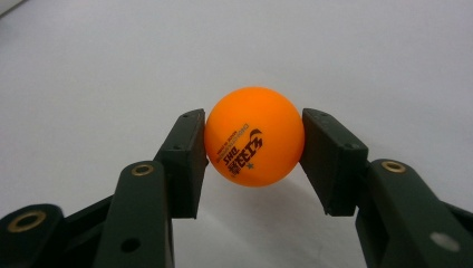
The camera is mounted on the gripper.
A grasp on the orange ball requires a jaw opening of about 4 cm.
